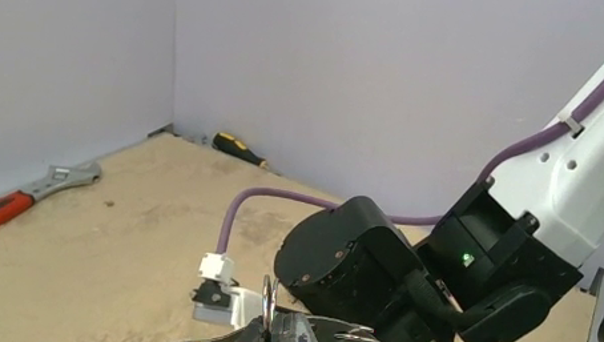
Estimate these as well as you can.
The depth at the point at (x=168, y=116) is 1.04 m.
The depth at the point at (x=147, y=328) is 0.55 m.
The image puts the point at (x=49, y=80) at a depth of 0.80 m.
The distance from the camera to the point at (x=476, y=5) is 0.72 m.
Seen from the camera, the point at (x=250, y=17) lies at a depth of 0.90 m.
